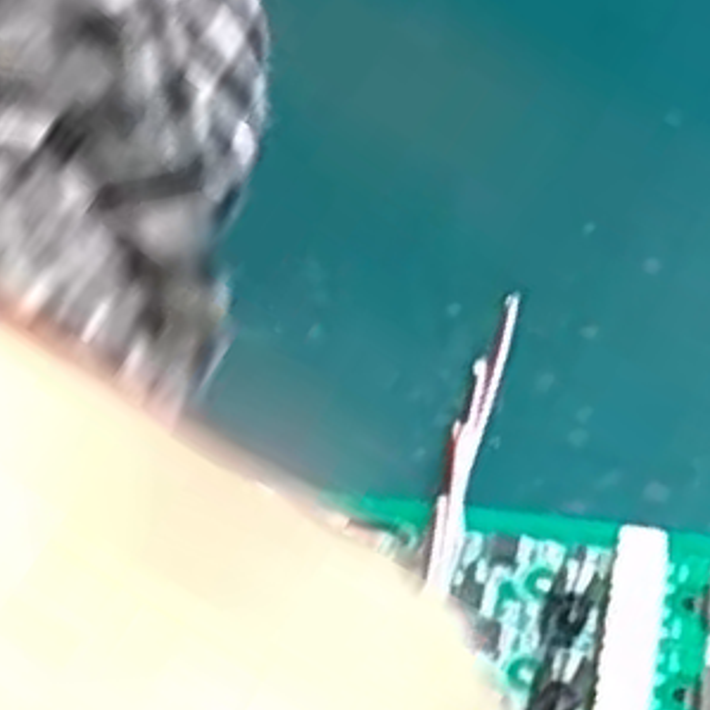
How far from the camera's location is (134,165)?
0.193m

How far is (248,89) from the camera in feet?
0.763

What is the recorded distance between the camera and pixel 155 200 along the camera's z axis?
19.4cm

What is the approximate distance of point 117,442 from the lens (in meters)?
0.156

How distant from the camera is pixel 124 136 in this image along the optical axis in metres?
0.192

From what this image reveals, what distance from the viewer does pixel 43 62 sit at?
178mm

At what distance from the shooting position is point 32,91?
179 mm

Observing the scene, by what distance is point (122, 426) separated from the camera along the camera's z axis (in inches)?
6.20
